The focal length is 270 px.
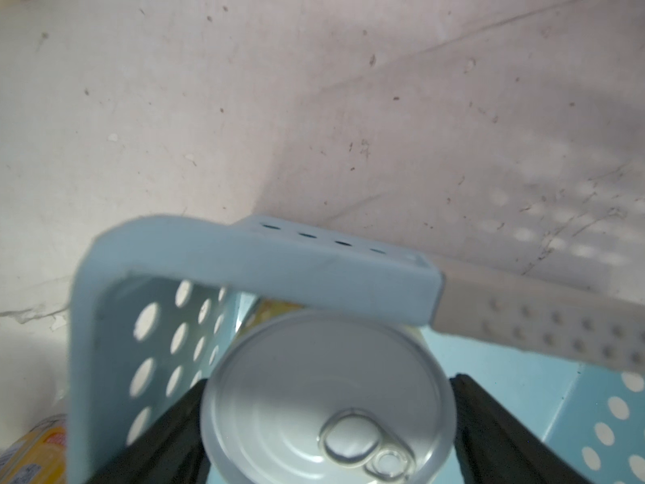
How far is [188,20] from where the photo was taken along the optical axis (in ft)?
0.37

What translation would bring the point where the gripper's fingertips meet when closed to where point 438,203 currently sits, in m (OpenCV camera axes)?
(0.052, -0.066, 0.032)

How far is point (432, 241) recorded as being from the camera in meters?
0.13

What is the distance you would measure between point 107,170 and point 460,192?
16.6cm

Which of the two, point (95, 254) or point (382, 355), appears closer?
point (95, 254)

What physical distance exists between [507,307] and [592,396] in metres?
0.15

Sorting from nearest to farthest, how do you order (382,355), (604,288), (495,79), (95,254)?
(95,254) < (382,355) < (495,79) < (604,288)

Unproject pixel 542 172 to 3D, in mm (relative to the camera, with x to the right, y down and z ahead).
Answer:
(104, -31, 124)

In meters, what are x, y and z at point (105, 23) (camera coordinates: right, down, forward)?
(-0.089, -0.084, 0.113)

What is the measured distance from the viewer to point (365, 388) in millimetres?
80

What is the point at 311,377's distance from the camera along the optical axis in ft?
0.26

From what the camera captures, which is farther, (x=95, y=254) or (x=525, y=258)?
(x=525, y=258)

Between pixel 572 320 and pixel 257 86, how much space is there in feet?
0.42

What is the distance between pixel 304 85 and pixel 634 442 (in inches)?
8.28

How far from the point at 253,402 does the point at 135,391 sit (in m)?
0.03

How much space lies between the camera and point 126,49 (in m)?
0.12

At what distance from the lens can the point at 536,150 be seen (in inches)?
4.78

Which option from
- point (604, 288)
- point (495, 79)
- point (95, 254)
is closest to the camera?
point (95, 254)

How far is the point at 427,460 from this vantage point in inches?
3.40

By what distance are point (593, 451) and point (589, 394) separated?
0.081ft

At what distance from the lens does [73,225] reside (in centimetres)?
13.5

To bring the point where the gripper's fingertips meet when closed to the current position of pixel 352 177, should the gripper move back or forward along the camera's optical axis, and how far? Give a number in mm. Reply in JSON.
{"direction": "forward", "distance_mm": 30}

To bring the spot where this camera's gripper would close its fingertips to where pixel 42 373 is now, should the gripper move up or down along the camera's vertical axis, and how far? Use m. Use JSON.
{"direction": "down", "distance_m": 0.019}

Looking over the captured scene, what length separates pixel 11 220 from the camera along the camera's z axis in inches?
5.31

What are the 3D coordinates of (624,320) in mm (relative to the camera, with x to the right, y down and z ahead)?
(59, 14, 51)

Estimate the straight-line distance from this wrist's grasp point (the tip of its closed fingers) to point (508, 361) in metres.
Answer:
0.11

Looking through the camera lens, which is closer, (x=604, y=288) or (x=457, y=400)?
(x=457, y=400)
